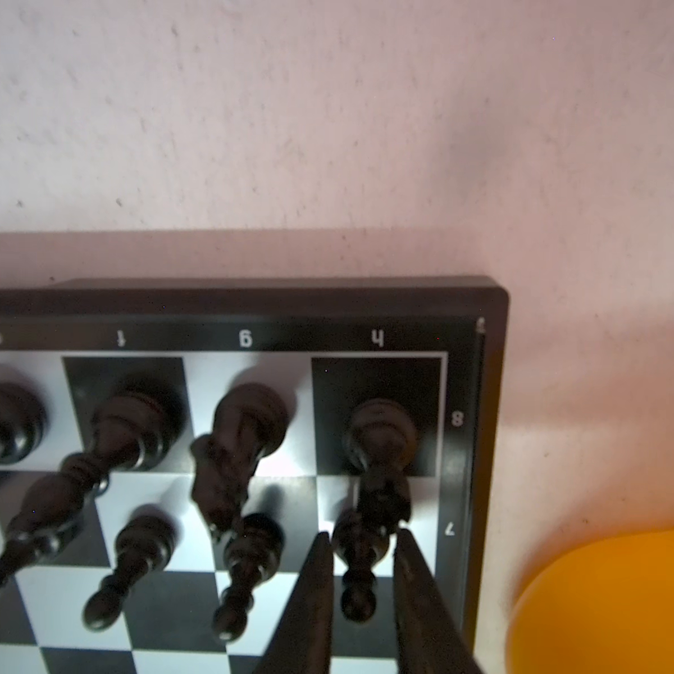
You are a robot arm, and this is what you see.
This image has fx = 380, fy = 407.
**Question:** how far left or right do the fingers have to go to be in line with the black pawn @ (144,539)
**Answer:** About 5.7 centimetres to the left, I think.

**Question:** tcp to the black pawn @ (144,539) along the approach axis, how far
**Answer:** Roughly 0.8 centimetres.

